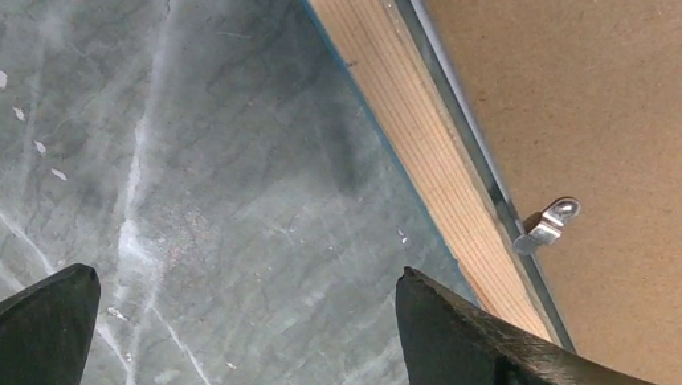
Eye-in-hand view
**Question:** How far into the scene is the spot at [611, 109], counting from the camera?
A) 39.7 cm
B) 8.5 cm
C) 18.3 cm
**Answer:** C

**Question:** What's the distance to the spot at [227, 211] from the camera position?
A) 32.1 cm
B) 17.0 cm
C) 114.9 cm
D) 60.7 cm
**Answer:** B

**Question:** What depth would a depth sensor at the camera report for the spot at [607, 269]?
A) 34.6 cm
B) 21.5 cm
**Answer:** B

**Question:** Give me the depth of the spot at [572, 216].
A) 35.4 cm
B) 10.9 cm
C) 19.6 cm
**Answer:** C

